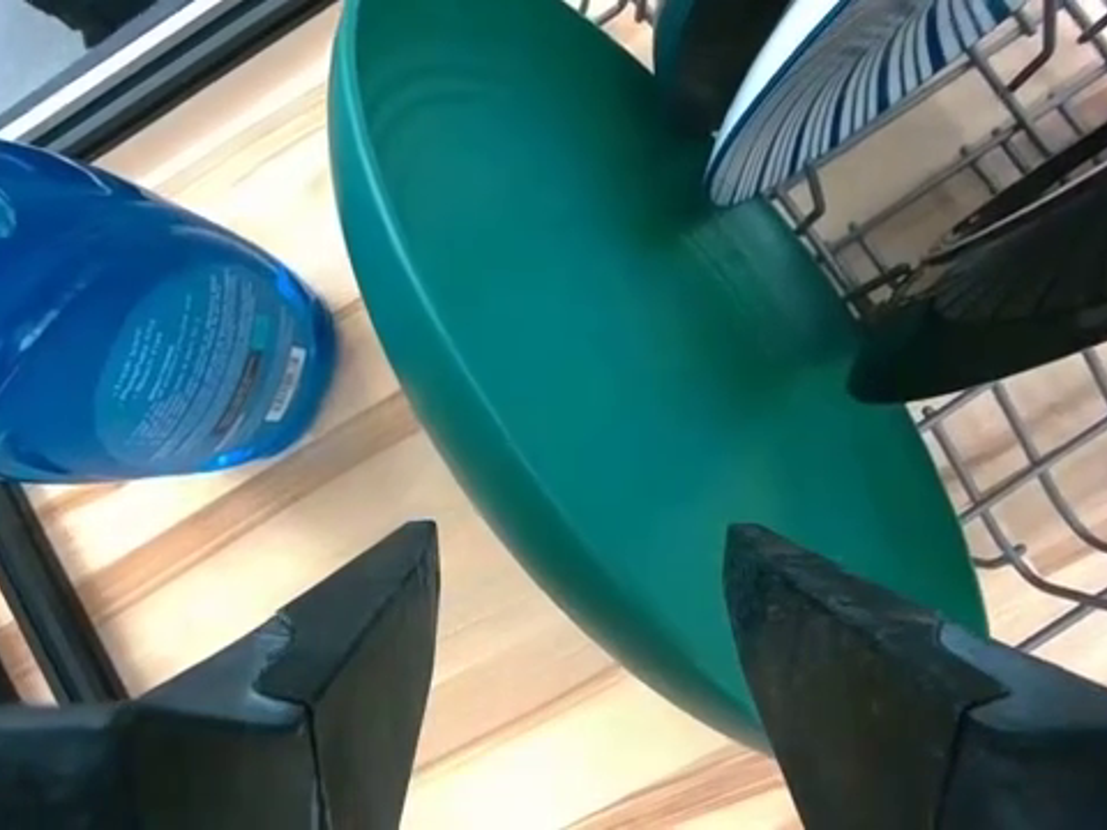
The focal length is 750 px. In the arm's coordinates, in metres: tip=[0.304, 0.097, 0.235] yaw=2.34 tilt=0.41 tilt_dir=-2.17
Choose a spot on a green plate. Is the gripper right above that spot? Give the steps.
Green plate: pixel (614, 326)
Going straight down, the gripper lands at: (585, 547)
Gap right in the image: about 0.008 m
Gap up in the image: about 0.049 m
Image right, in the arm's axes = (cos(yaw), sin(yaw)) = (cos(2.34), sin(2.34)) = (-0.696, 0.718)
Image up, in the arm's axes = (-sin(yaw), cos(yaw)) = (-0.718, -0.696)
Move = gap right * image right + gap up * image up = 0.008 * (-0.696, 0.718) + 0.049 * (-0.718, -0.696) = (-0.041, -0.028) m
Goal = tip + move = (0.304, 0.097) + (-0.041, -0.028) = (0.263, 0.069) m
Distance to move = sqrt((-0.041)^2 + (-0.028)^2) = 0.050 m
Lined up (within 0.02 m)? 0.050 >= 0.02, so no
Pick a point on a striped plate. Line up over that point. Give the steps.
Striped plate: pixel (856, 54)
Going straight down, the gripper lands at: (585, 547)
Gap right in the image: about 0.074 m
Gap up in the image: about 0.121 m
Image right, in the arm's axes = (cos(yaw), sin(yaw)) = (cos(2.34), sin(2.34)) = (-0.696, 0.718)
Image up, in the arm's axes = (-sin(yaw), cos(yaw)) = (-0.718, -0.696)
Move = gap right * image right + gap up * image up = 0.074 * (-0.696, 0.718) + 0.121 * (-0.718, -0.696) = (-0.138, -0.031) m
Goal = tip + move = (0.304, 0.097) + (-0.138, -0.031) = (0.166, 0.066) m
Distance to move = sqrt((-0.138)^2 + (-0.031)^2) = 0.141 m
Already lined up (within 0.02 m)? 0.141 >= 0.02, so no
